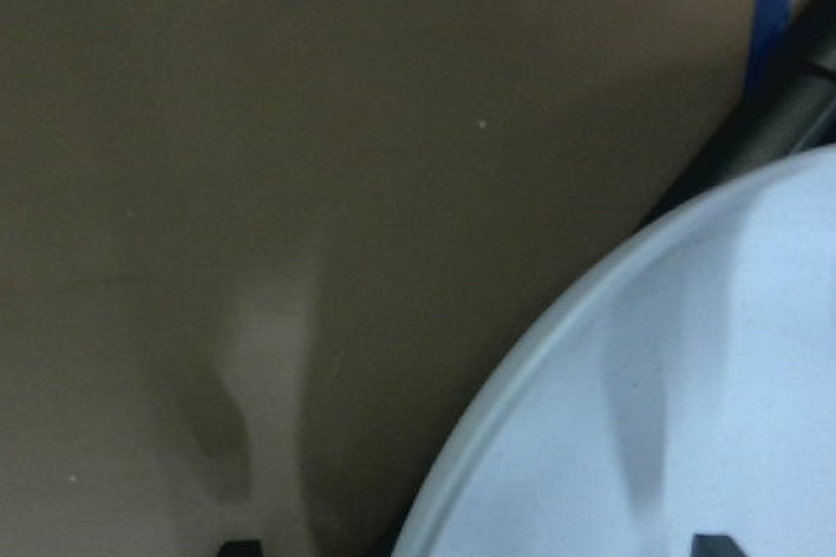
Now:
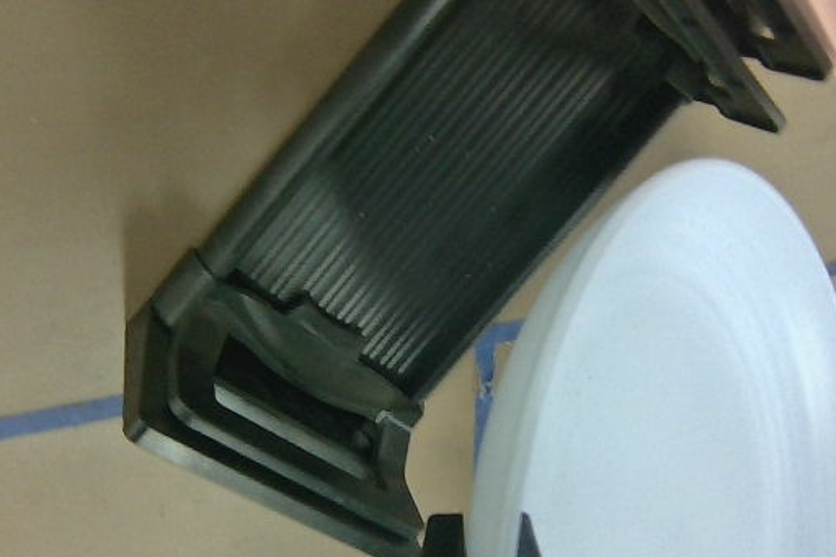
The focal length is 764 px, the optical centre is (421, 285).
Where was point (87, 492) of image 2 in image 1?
out of view
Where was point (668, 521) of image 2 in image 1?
out of view
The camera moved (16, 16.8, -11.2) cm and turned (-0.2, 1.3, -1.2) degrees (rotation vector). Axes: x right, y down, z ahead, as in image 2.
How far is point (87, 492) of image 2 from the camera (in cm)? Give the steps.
Match in image 1: out of view, so can't triangulate
Depth by eye ≈ 32.3 cm
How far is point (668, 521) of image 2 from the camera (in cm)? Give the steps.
Match in image 1: out of view, so can't triangulate
Depth by eye ≈ 20.8 cm
